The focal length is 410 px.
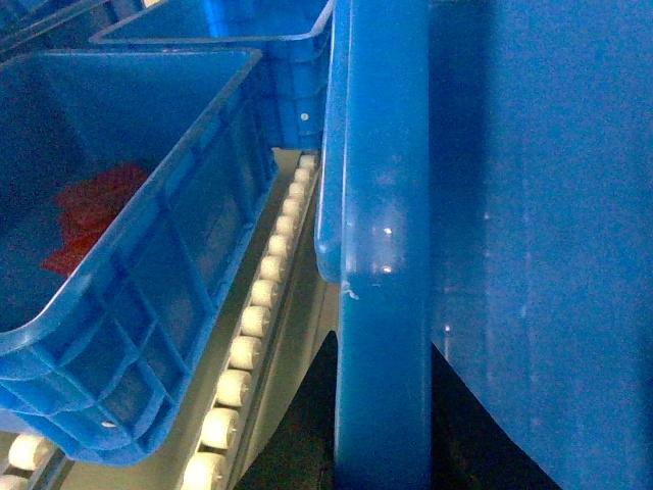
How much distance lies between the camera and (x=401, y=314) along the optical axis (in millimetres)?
66

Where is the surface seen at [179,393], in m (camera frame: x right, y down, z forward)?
(-0.127, 0.112, 0.331)

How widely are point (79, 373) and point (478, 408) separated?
0.774ft

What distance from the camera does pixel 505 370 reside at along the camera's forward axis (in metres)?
0.21

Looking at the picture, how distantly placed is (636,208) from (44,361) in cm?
32.5

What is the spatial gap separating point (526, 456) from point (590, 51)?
0.864 ft

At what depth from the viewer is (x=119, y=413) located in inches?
10.78

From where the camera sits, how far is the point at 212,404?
35.6 cm

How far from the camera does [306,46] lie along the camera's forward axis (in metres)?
0.49

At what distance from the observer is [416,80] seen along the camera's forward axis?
7.7 cm

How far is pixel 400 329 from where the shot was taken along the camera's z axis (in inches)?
2.61

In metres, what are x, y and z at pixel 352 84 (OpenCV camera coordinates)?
(0.003, -0.032, 0.077)

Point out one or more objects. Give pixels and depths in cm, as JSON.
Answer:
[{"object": "roller rail", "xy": [255, 317], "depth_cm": 40.7}]

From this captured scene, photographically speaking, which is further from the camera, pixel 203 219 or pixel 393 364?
pixel 203 219

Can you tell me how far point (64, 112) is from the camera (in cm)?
56.3

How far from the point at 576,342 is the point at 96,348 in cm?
26.6

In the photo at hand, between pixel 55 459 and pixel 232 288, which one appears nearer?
pixel 55 459

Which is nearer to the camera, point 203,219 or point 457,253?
point 457,253
